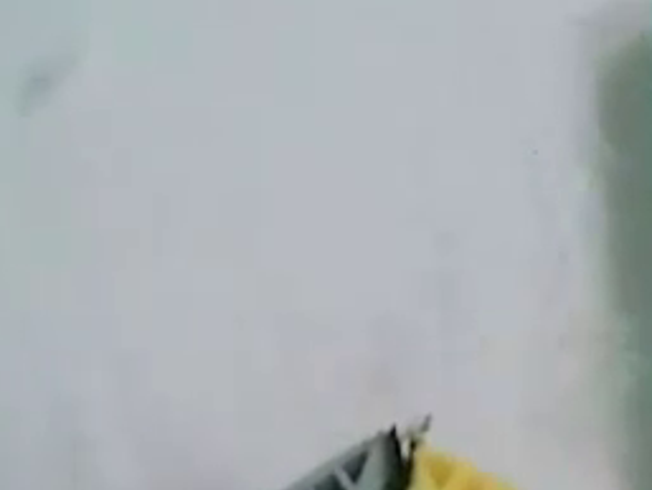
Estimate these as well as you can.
The camera sees the spot at (432, 153) at a depth of 24.3 centimeters.
The photo places the spot at (117, 420) at a depth of 23.0 centimeters.
From the viewpoint of this photo, the spot at (430, 338) is 21.6 centimeters away.
In this image, the depth of the spot at (331, 209) is roughly 24.4 centimeters.
